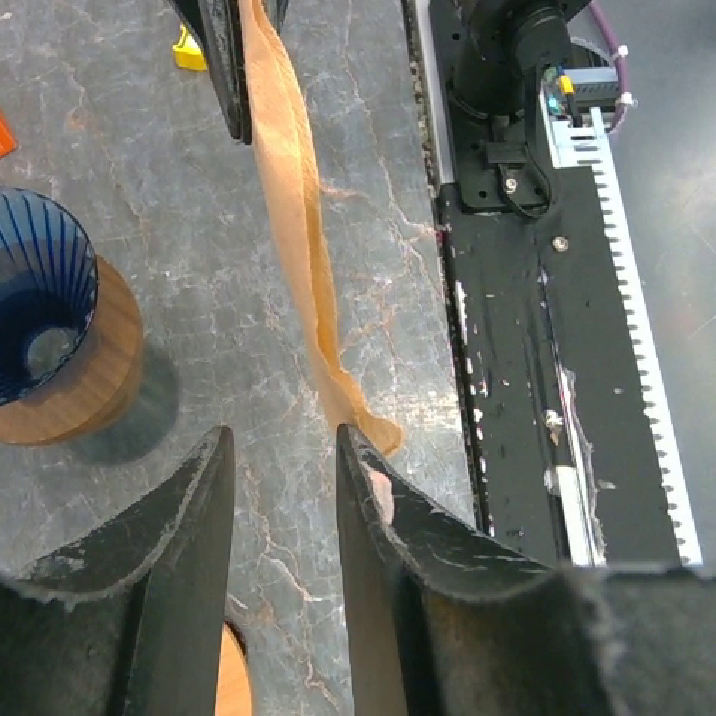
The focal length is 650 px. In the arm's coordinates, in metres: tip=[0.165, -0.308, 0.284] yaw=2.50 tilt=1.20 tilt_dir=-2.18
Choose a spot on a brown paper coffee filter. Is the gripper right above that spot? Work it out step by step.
Brown paper coffee filter: pixel (278, 111)
Spot straight below the gripper: (317, 522)
Gap right in the image ≈ 0.002 m
Gap up in the image ≈ 0.055 m
Image right, in the arm's axes = (cos(yaw), sin(yaw)) = (cos(2.50), sin(2.50)) = (-0.801, 0.598)
Image up, in the arm's axes = (-sin(yaw), cos(yaw)) = (-0.598, -0.801)
Move = gap right × image right + gap up × image up = 0.002 × (-0.801, 0.598) + 0.055 × (-0.598, -0.801) = (-0.034, -0.043) m
Target = tip + move = (0.165, -0.308) + (-0.034, -0.043) = (0.131, -0.351) m
Length of the move = √((-0.034)² + (-0.043)²) = 0.055 m
Lined up (within 0.02 m)? 0.055 ≥ 0.02, so no
